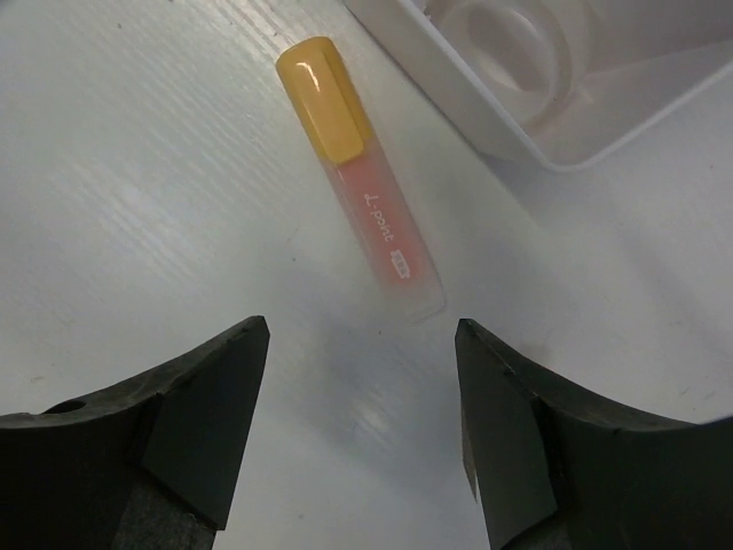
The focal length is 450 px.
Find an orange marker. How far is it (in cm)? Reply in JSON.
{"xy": [314, 75], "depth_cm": 16.1}
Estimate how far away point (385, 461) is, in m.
0.227
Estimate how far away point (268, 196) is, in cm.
18.7
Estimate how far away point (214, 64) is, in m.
0.172
